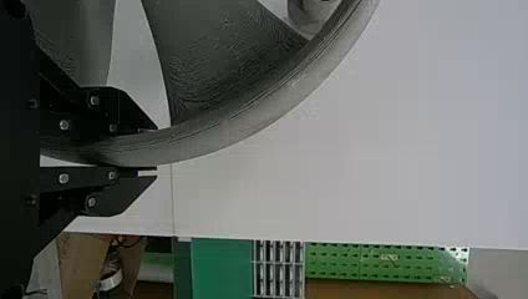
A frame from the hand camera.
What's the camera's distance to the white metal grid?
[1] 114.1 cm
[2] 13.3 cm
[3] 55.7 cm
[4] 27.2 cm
1
